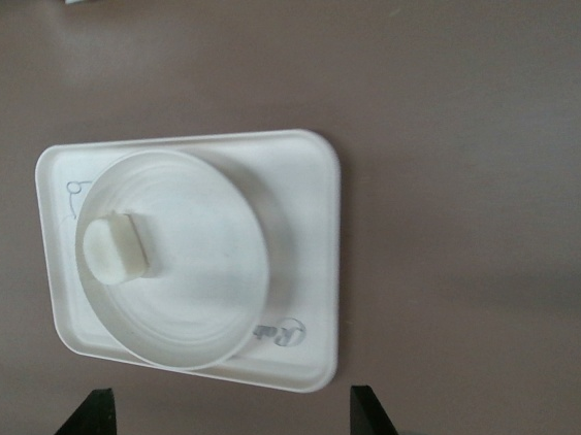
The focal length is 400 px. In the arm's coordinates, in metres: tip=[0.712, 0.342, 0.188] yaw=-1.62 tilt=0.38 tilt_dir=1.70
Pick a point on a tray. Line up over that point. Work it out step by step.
Tray: at (314, 258)
Spot straight below the gripper: (324, 284)
Error right in the image ≈ -0.009 m
Error up in the image ≈ 0.022 m
Image right, in the arm's axes = (cos(yaw), sin(yaw)) = (cos(-1.62), sin(-1.62)) = (-0.049, -0.999)
Image up, in the arm's axes = (-sin(yaw), cos(yaw)) = (0.999, -0.049)
Move = error right × image right + error up × image up = -0.009 × (-0.049, -0.999) + 0.022 × (0.999, -0.049) = (0.022, 0.008) m
Target = tip + move = (0.712, 0.342) + (0.022, 0.008) = (0.734, 0.350) m
Length of the move = √(0.022² + 0.008²) = 0.023 m
Lined up already (within 0.02 m)? 0.023 ≥ 0.02, so no
